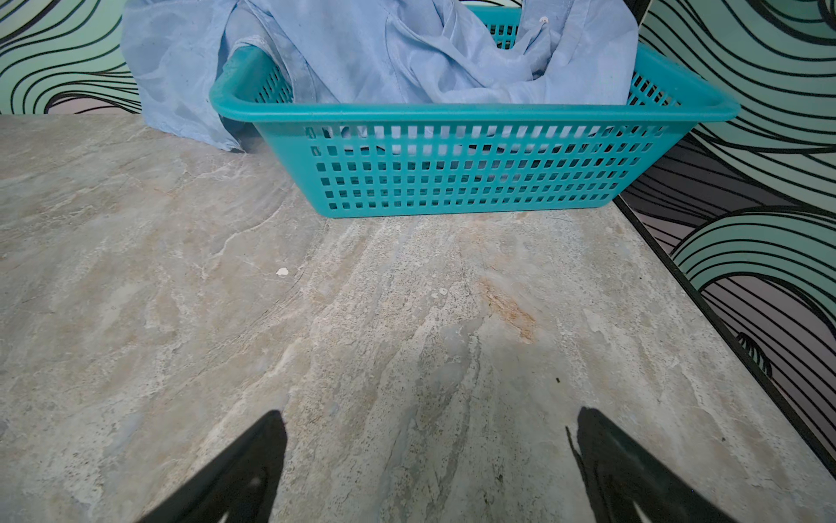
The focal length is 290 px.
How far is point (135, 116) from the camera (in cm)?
35.2
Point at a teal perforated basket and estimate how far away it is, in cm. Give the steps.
Location: (396, 158)
Edge pixels: (259, 132), (689, 130)
Span in the image = sqrt((689 - 259)^2 + (132 - 130)^2) = 430 px
Real span ≈ 29.8 cm
Distance from the camera = focal length * real span / span in the image = 290 * 29.8 / 430 = 20.1 cm
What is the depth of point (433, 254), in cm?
24.5
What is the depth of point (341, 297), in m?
0.21
